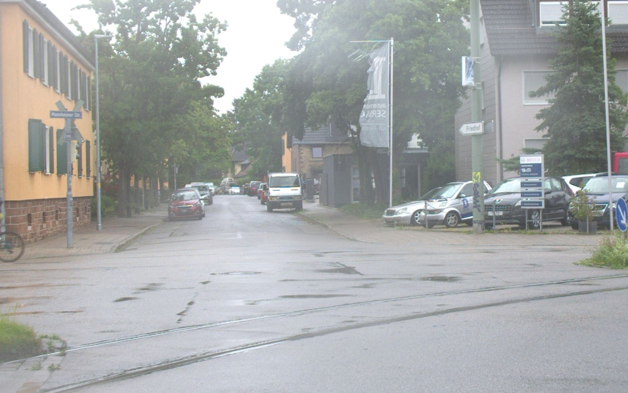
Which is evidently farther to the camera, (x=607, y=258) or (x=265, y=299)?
(x=607, y=258)

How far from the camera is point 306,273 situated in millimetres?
21715

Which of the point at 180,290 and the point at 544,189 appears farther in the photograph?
the point at 544,189

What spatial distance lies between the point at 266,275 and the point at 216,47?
39.5 meters

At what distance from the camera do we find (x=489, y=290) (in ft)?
59.0

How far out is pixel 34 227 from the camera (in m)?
35.3

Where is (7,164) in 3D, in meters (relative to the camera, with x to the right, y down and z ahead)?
(-8.19, -0.84, 34.41)

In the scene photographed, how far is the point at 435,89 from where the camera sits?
51.8m

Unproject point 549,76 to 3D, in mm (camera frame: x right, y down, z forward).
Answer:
(10089, -5111, 55258)

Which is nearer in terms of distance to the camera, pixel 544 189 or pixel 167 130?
pixel 544 189

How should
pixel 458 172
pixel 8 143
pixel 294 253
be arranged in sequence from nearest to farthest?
pixel 294 253
pixel 8 143
pixel 458 172

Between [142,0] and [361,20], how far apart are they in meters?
12.7

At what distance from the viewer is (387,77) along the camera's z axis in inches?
1927

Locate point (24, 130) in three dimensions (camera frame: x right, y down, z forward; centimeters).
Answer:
(-773, -174, 3442)

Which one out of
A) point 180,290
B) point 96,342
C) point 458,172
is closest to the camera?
point 96,342

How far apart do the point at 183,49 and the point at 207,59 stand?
2.28 meters

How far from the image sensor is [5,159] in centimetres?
3438

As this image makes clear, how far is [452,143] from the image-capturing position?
233 ft

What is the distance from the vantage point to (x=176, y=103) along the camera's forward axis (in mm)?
60105

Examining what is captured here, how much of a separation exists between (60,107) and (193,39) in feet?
61.7

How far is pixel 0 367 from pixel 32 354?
634mm

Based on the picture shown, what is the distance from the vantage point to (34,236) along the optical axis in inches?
1386

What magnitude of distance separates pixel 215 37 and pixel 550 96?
15.8m
